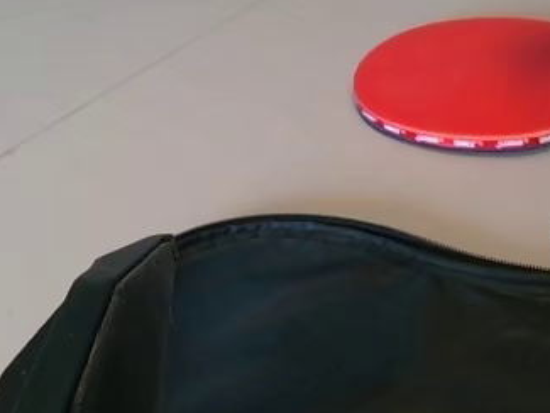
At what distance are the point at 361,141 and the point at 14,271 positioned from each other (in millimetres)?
230

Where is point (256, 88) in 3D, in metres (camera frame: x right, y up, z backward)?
(-0.014, 0.090, -0.520)

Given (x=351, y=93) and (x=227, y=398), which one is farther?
(x=351, y=93)

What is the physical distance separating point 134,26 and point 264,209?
0.314 metres

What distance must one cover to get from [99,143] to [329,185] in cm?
18.1

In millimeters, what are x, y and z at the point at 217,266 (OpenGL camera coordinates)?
(-31, -33, -373)

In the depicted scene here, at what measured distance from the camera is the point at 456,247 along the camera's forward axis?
358 millimetres

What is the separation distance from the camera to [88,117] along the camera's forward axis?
0.523m

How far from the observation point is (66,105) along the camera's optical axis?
21.33 inches

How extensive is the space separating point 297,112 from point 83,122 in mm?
164

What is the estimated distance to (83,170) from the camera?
1.539ft

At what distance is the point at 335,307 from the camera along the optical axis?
337mm

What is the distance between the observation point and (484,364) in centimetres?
29.5

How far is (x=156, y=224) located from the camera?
412 millimetres

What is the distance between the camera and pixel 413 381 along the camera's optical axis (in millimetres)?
297

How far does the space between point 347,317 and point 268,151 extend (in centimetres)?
15.9

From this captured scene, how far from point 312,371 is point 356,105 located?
0.755 feet

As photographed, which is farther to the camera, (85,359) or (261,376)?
(261,376)

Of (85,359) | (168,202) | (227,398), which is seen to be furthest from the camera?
(168,202)

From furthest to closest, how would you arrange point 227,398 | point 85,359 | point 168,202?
point 168,202 > point 227,398 > point 85,359

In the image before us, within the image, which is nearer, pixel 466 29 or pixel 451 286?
pixel 451 286

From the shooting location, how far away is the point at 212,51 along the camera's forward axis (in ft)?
1.895

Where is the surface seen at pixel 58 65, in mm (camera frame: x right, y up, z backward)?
(-188, 123, -600)
